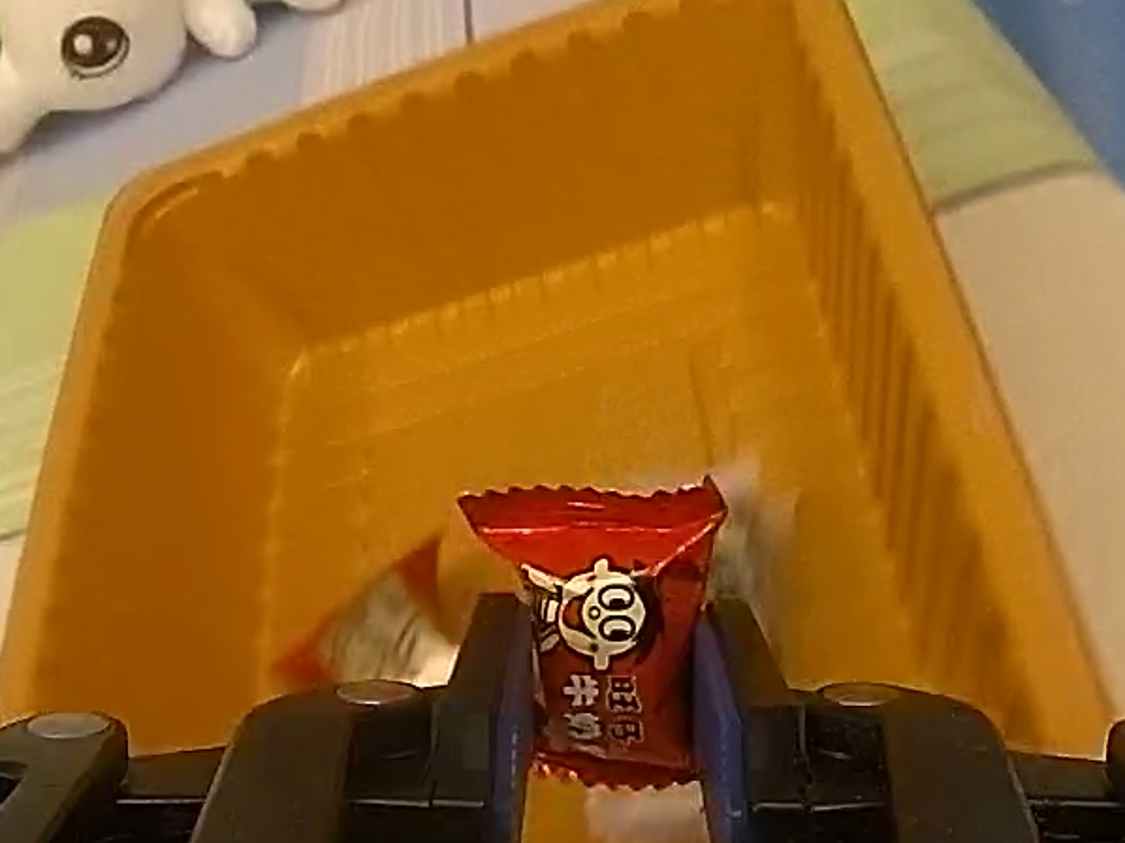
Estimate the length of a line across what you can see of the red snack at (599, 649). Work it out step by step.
True size: about 3.0 cm
Edge pixels: (592, 491), (605, 784)
Size in pixels = sqrt((605 - 592)^2 + (784 - 491)^2) = 293 px
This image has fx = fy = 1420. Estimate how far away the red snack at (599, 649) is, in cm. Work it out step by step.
Distance = focal length * true size / size in pixels = 1420 * 3.0 / 293 = 14.5 cm
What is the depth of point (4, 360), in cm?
49.0
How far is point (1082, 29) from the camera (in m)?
0.940
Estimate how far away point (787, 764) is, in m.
0.096
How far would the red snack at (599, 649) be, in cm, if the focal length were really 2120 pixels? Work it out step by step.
Distance = focal length * true size / size in pixels = 2120 * 3.0 / 293 = 21.7 cm
